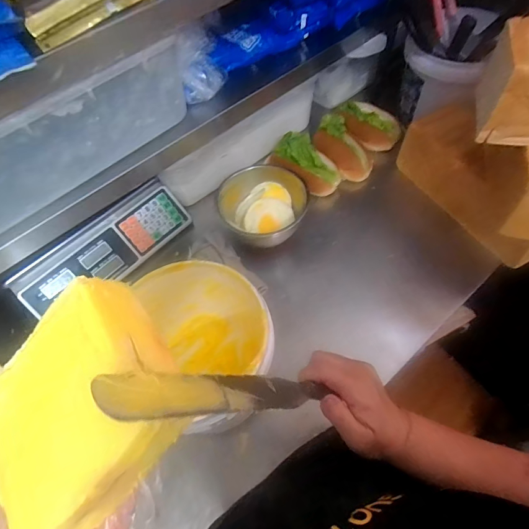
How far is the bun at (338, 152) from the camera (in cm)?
81.1
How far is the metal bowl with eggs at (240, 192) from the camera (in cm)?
71.6
